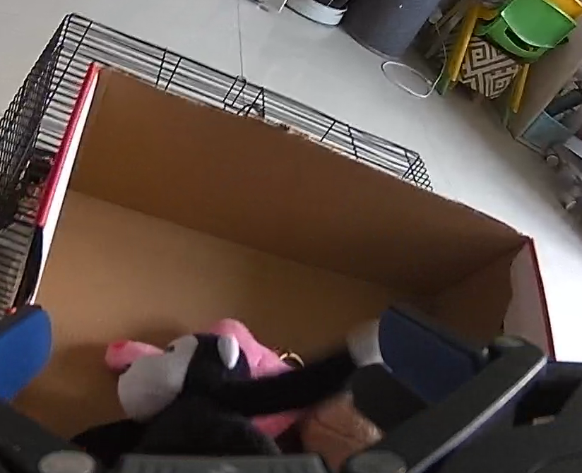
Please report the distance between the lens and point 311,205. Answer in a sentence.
Point 311,205 sits about 33.3 cm away.
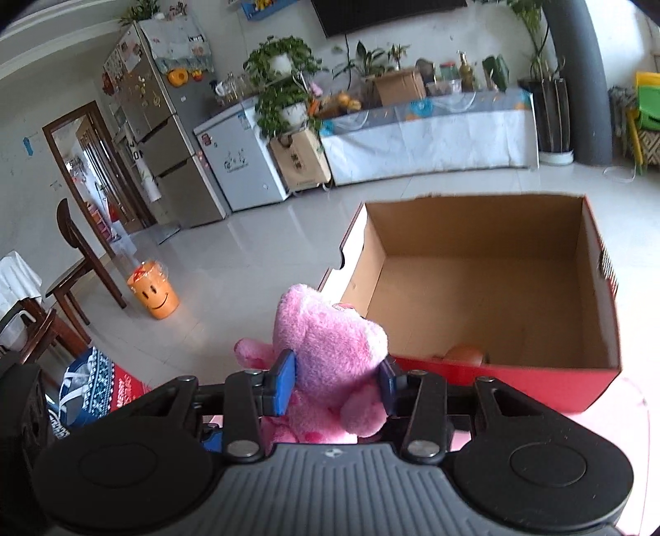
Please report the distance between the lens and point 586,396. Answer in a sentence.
Point 586,396 sits about 19.9 cm away.
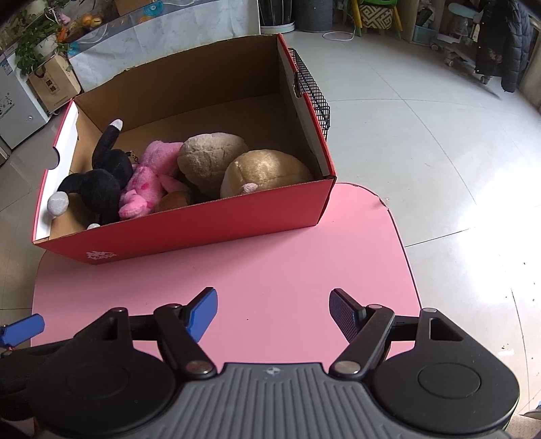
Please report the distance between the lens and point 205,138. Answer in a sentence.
Point 205,138 sits about 25.3 cm away.
